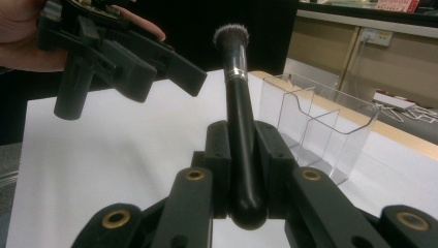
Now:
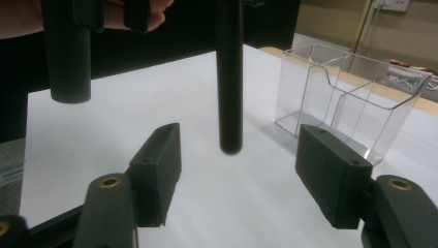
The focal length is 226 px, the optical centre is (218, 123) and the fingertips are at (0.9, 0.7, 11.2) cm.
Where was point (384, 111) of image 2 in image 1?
[341, 135]
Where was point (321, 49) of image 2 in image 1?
[298, 78]
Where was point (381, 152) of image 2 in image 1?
[345, 171]
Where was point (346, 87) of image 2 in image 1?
[316, 113]
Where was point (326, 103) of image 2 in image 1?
[299, 126]
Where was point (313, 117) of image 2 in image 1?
[289, 137]
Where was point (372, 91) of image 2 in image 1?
[342, 117]
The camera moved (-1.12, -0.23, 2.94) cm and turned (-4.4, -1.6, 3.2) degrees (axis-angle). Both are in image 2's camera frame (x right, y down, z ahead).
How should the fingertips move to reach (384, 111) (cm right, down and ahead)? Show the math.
In image 1: (341, 135)
Lens distortion: small
Corrected for the turn = (341, 135) rotated by (4.4, 1.6, -3.2) degrees = (349, 111)
Shift in x = 349 − 384 = -35 px
Pixels from centre = 349 − 218 = 131 px
Depth = (focal length × move right − pixels from centre × move ahead) ÷ shift = (226 × (-1.12) − 131 × 2.94) ÷ (-35) = (-253.12 − 385.14) ÷ (-35) = -638.26 ÷ (-35) = 18.2 cm
Right of the camera ≈ 13.6 cm
Down from the camera ≈ -1.1 cm
Offset = (right, down, depth) − fingertips = (13.6, -1.1, 18.2) − (0.9, 0.7, 11.2) = (12.7, -1.8, 7.0) cm
Between the fingers? no
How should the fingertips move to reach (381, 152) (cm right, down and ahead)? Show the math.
In image 1: (345, 171)
Lens distortion: small
Corrected for the turn = (345, 171) rotated by (4.4, 1.6, -3.2) degrees = (354, 146)
Shift in x = 354 − 381 = -27 px
Pixels from centre = 354 − 218 = 136 px
Depth = (focal length × move right − pixels from centre × move ahead) ÷ shift = (226 × (-1.12) − 136 × 2.94) ÷ (-27) = (-253.12 − 399.84) ÷ (-27) = -652.96 ÷ (-27) = 24.2 cm
Right of the camera ≈ 17.7 cm
Down from the camera ≈ 3.1 cm
Offset = (right, down, depth) − fingertips = (17.7, 3.1, 24.2) − (0.9, 0.7, 11.2) = (16.8, 2.4, 13.0) cm
Between the fingers? no
